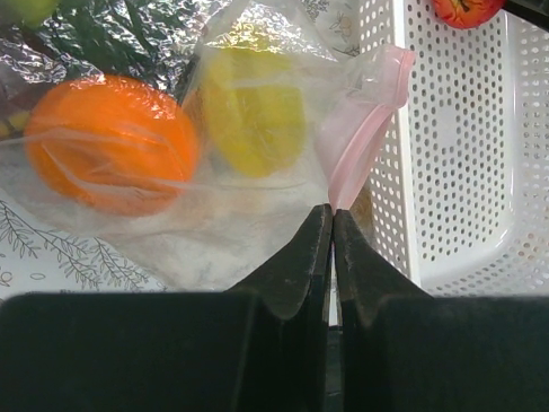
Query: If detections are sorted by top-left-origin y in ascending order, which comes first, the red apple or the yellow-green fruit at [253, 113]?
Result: The red apple.
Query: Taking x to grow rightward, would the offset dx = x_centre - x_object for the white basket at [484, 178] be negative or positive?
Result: Negative.
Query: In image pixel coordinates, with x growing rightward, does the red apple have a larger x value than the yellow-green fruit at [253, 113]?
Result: Yes.
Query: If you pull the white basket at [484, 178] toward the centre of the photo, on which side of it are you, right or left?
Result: Left.
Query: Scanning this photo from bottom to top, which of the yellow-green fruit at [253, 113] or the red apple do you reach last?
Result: The red apple.
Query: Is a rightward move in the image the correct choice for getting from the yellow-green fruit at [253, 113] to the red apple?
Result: Yes.
